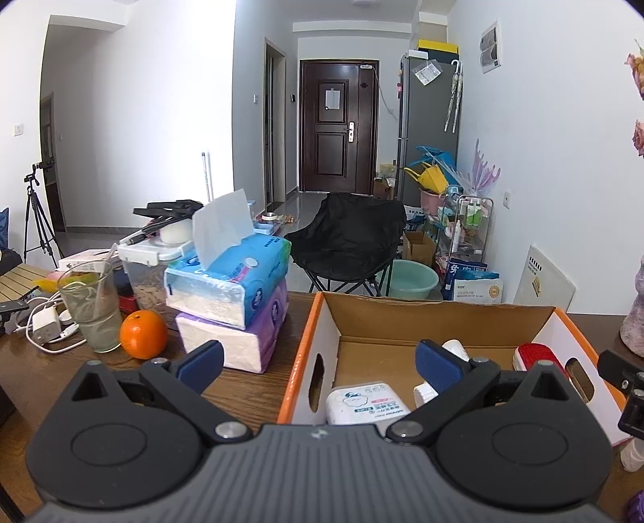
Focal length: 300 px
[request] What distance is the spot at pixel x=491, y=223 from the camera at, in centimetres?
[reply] 169.1 cm, roughly.
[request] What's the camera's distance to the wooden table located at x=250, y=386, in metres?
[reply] That's 0.305 m.
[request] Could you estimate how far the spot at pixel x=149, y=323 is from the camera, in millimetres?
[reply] It's 317 mm away.
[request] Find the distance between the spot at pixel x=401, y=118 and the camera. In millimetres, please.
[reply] That's 2503 mm.
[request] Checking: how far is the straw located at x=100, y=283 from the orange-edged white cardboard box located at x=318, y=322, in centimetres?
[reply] It's about 27.7 cm.
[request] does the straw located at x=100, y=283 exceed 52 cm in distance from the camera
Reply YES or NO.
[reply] NO
